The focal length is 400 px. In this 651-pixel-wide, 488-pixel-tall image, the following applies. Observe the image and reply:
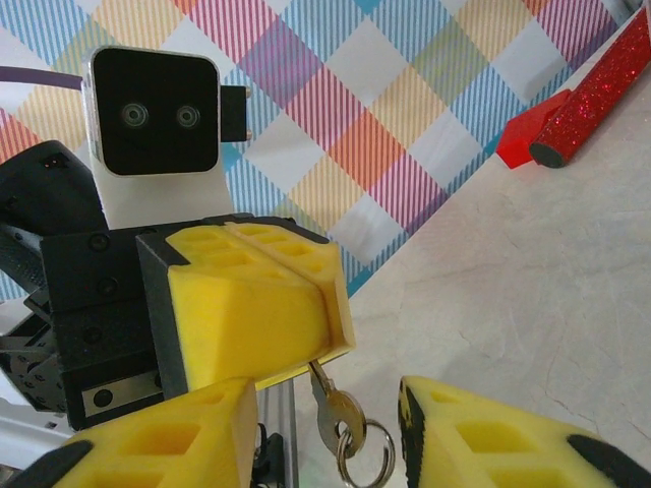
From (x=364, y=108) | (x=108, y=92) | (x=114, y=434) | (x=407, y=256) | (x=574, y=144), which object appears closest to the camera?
(x=114, y=434)

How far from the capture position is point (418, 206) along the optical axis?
2.088 feet

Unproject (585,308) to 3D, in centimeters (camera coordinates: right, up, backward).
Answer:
(18.4, -4.4, -27.5)

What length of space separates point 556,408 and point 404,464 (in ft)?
0.395

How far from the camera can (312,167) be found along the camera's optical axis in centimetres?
60.1

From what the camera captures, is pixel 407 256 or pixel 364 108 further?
pixel 364 108

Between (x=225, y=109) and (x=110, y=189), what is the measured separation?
0.053 meters

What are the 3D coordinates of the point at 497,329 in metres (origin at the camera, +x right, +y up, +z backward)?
(0.144, -0.069, -0.323)

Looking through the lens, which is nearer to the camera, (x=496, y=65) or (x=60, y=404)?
(x=60, y=404)

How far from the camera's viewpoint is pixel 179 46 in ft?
1.768

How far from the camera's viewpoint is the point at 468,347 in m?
0.336

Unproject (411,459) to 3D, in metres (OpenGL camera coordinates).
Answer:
(0.019, -0.044, -0.082)

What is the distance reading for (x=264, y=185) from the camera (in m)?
0.600

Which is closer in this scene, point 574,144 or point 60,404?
point 60,404

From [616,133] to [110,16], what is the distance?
609 mm

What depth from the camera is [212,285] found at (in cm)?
9.1

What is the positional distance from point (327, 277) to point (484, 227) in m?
0.391

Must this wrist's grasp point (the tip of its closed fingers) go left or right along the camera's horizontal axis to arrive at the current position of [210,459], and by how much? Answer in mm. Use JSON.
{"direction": "left", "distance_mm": 19}

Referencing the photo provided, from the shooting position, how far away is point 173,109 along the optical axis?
14.3cm

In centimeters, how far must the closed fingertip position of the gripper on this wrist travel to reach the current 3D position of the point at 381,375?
32.8

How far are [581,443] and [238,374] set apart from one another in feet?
0.216

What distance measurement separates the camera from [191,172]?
0.507 feet

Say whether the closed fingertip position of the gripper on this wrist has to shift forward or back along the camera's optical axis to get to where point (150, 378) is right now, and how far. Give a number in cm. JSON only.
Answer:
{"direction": "forward", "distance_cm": 5.1}

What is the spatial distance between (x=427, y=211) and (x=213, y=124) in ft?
1.746

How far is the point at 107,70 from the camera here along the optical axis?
0.420ft

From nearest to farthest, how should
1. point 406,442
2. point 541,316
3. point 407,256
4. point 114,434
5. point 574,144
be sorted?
point 114,434 < point 406,442 < point 541,316 < point 574,144 < point 407,256

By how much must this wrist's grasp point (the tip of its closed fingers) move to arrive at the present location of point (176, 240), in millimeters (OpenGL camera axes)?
(-45, 37, -27)
